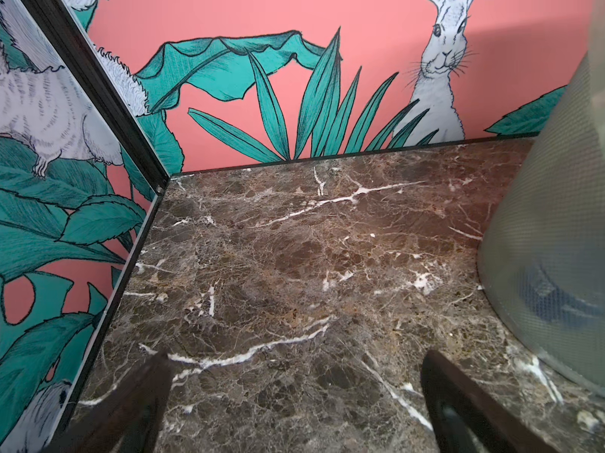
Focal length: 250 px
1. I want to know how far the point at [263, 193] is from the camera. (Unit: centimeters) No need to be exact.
44
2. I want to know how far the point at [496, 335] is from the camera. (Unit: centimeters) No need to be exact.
28
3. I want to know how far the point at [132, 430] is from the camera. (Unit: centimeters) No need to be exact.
8
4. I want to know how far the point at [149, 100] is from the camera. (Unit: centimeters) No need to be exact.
42
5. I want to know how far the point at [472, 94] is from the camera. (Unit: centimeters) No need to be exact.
44
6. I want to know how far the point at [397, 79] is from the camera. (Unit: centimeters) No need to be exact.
42
